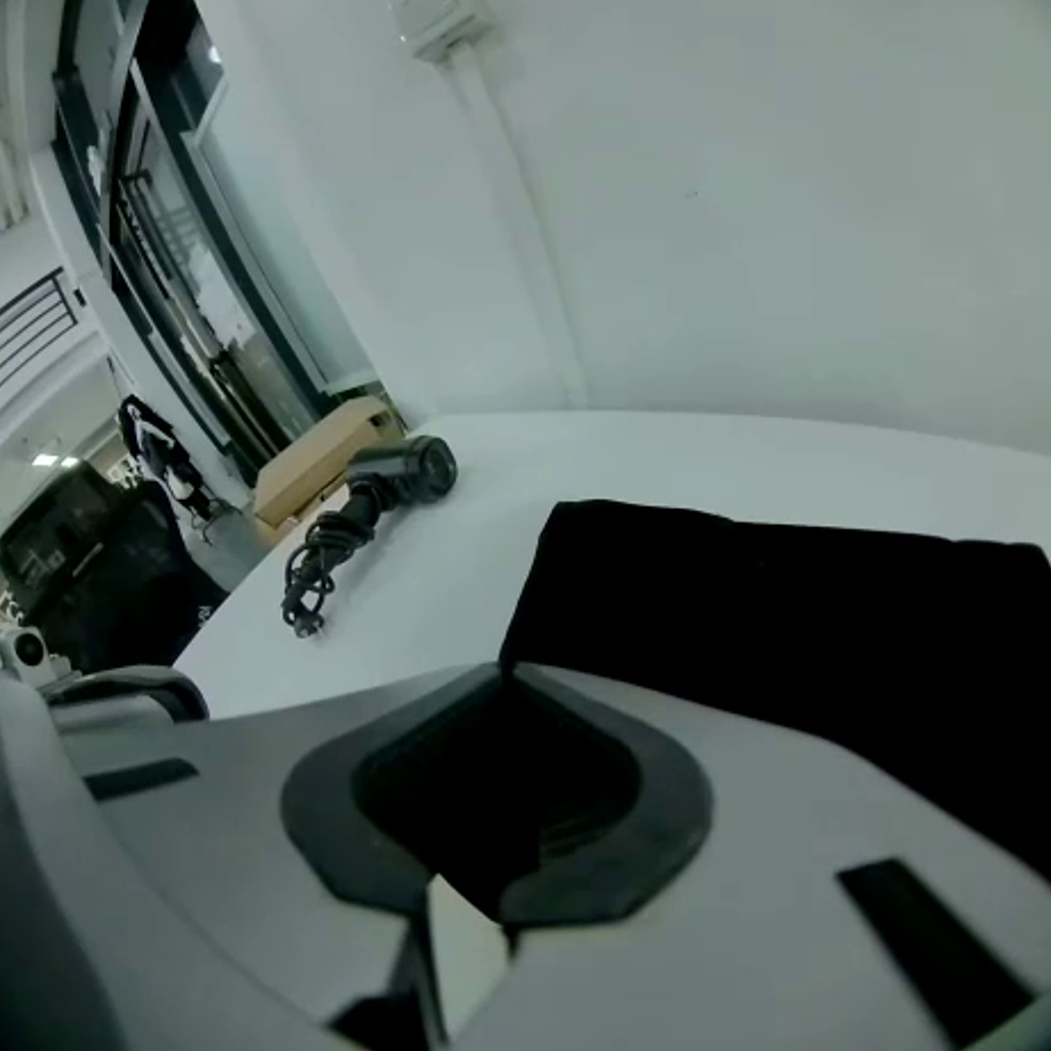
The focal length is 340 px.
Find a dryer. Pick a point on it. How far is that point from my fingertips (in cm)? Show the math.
Where the fingertips would meet: pixel (485, 658), depth ≈ 10.7 cm
Dryer: pixel (388, 479), depth ≈ 35.5 cm
Forward = object depth - fingertip depth = 35.5 - 10.7 = 24.8 cm
Right of the fingertips ≈ -11.9 cm
Down from the fingertips ≈ -7.0 cm
Total distance = √(forward² + right² + down²) = √(24.8² + (-11.9)² + (-7.0)²) = 28.4 cm
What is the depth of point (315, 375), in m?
1.350
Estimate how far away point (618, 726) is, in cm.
7.2
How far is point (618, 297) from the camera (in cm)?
34.7
